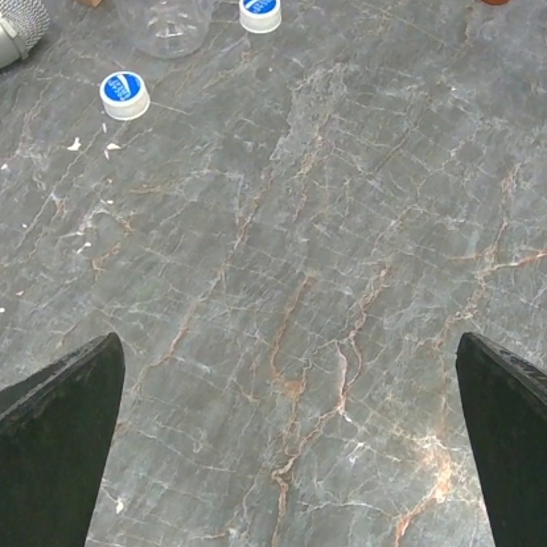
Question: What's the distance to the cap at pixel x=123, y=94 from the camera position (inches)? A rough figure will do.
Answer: Depth: 15 in.

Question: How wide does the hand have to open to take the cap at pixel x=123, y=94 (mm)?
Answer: Close to 28 mm.

